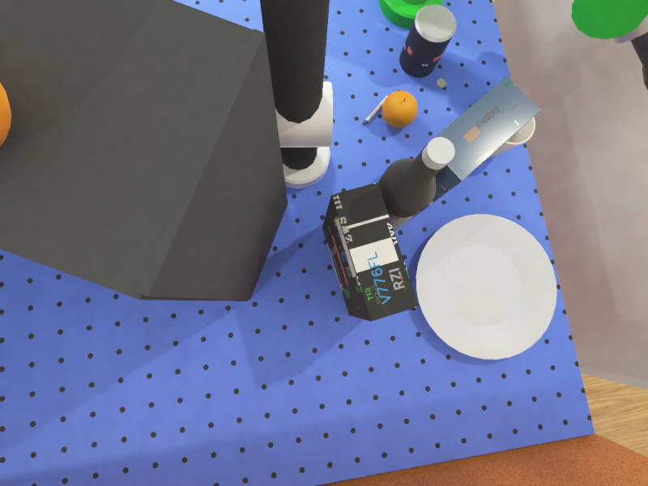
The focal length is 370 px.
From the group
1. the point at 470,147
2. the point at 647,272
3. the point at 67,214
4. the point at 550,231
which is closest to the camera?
the point at 67,214

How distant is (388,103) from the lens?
2.186 feet

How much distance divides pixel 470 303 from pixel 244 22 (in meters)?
0.699

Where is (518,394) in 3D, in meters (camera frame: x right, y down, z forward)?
(0.345, 0.268, 0.647)

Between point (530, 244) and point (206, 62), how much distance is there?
641mm

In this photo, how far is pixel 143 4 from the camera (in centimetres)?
24.5

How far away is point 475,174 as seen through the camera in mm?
708

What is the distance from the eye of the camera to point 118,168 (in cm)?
22.6

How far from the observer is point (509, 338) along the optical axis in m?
0.648

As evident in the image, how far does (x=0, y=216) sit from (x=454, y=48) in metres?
0.803

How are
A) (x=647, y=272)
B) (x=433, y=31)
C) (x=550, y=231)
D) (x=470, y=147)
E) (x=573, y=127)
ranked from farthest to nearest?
(x=550, y=231) > (x=573, y=127) > (x=647, y=272) > (x=433, y=31) > (x=470, y=147)

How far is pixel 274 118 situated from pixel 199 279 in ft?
0.550

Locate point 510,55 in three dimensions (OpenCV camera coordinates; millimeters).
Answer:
(599, -601, 1171)

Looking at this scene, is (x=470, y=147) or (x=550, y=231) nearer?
(x=470, y=147)

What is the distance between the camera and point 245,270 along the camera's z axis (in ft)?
1.614

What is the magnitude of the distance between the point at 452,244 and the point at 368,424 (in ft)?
1.151

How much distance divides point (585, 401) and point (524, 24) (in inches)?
40.98

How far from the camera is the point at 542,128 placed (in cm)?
107.3

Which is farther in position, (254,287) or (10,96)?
(254,287)

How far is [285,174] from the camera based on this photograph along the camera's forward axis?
648 millimetres

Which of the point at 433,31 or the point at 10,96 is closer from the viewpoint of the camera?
the point at 10,96

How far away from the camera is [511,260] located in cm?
68.1

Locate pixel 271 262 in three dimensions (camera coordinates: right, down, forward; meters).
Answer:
(-0.094, 0.034, 0.657)
